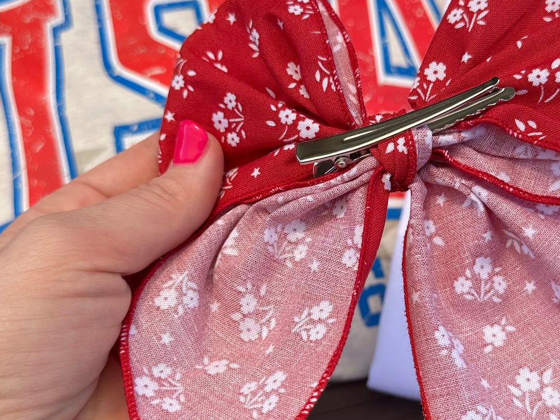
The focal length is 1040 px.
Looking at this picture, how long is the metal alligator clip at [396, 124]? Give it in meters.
Estimated 0.059 meters.

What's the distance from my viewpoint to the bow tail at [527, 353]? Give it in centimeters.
Estimated at 28.0 centimeters.

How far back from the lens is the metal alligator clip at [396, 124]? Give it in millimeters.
272 millimeters, roughly.

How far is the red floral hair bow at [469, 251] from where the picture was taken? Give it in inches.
About 11.0 inches from the camera.

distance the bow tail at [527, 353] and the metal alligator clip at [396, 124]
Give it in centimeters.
~7.1 centimeters

